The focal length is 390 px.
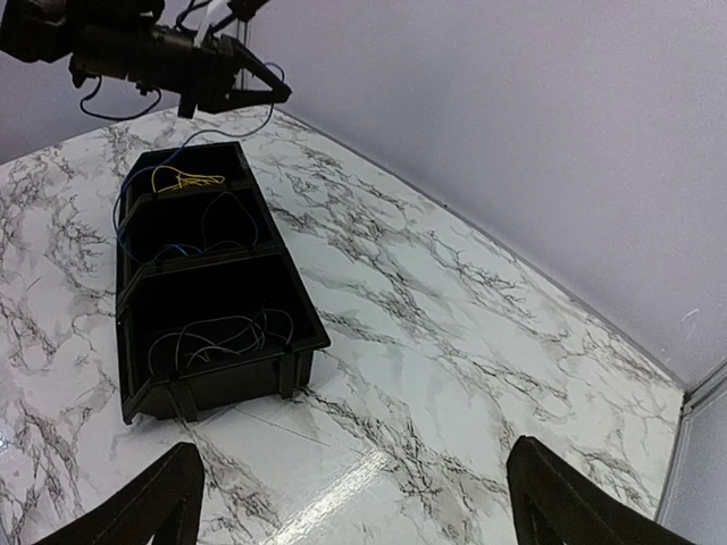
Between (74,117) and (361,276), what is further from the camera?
(74,117)

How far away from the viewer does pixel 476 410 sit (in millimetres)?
365

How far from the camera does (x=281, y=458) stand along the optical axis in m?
0.300

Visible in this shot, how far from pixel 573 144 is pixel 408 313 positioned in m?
0.328

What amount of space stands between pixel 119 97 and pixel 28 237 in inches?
18.25

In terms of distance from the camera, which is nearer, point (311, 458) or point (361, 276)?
point (311, 458)

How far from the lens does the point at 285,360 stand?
297mm

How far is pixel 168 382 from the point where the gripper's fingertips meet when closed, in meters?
0.208

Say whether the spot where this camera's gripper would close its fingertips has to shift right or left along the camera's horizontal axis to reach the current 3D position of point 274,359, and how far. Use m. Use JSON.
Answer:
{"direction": "left", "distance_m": 0.061}

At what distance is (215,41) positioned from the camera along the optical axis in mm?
280

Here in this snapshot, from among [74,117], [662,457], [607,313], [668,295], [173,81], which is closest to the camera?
[173,81]

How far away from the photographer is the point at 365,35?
62.3 cm

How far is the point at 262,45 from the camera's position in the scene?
32.28 inches

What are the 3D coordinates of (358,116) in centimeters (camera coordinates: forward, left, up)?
(71.6, -0.9, 29.4)

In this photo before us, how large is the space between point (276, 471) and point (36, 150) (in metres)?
0.826

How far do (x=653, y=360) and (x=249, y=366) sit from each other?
555 millimetres

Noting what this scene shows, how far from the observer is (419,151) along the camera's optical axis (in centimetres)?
65.2

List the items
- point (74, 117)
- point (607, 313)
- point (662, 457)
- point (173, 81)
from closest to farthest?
point (173, 81)
point (662, 457)
point (607, 313)
point (74, 117)

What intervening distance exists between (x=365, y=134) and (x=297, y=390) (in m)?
0.528

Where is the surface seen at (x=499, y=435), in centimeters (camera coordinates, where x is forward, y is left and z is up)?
(34.6, -14.4, -16.4)

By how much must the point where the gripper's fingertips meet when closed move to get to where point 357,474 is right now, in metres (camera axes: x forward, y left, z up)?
(0.208, -0.002, -0.121)

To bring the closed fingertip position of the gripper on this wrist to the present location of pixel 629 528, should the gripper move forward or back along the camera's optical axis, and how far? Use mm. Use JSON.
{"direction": "back", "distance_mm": 46}

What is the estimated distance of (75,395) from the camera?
292mm

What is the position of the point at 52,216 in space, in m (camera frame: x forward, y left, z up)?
(0.461, 0.448, 0.079)

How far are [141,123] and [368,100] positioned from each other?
0.477 metres

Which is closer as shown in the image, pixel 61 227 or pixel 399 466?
pixel 399 466

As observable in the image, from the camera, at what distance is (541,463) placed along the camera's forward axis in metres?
0.077
